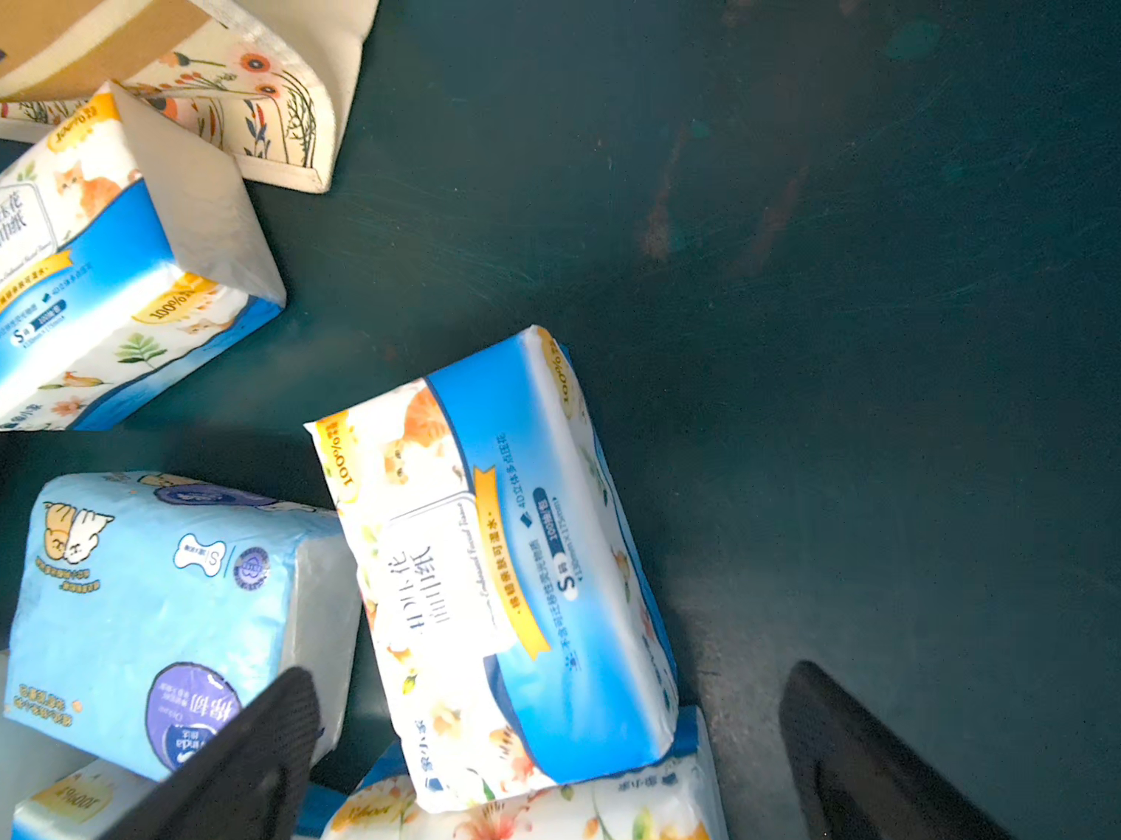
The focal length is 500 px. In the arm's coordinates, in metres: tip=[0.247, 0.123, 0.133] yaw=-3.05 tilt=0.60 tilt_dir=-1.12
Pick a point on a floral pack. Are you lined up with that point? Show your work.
Floral pack: at (97, 274)
Spot straight below the gripper: (583, 619)
Offset right in the image: about -0.198 m
Offset up in the image: about 0.112 m
Image right, in the arm's axes = (cos(yaw), sin(yaw)) = (cos(-3.05), sin(-3.05)) = (-0.996, -0.091)
Image up, in the arm's axes = (-sin(yaw), cos(yaw)) = (0.091, -0.996)
Move = offset right * image right + offset up * image up = -0.198 * (-0.996, -0.091) + 0.112 * (0.091, -0.996) = (0.207, -0.094) m
New position = tip + move = (0.247, 0.123) + (0.207, -0.094) = (0.454, 0.029) m
Length of the move = sqrt(0.207^2 + (-0.094)^2) = 0.227 m
Lined up (within 0.02 m)? 0.227 >= 0.02, so no
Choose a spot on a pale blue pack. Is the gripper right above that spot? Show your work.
Pale blue pack: at (186, 582)
Spot straight below the gripper: (583, 619)
Offset right in the image: about -0.158 m
Offset up in the image: about -0.002 m
Image right, in the arm's axes = (cos(yaw), sin(yaw)) = (cos(-3.05), sin(-3.05)) = (-0.996, -0.091)
Image up, in the arm's axes = (-sin(yaw), cos(yaw)) = (0.091, -0.996)
Move = offset right * image right + offset up * image up = -0.158 * (-0.996, -0.091) + (-0.002) * (0.091, -0.996) = (0.157, 0.016) m
New position = tip + move = (0.247, 0.123) + (0.157, 0.016) = (0.404, 0.139) m
Length of the move = sqrt(0.157^2 + 0.016^2) = 0.158 m
Lined up (within 0.02 m)? 0.158 >= 0.02, so no
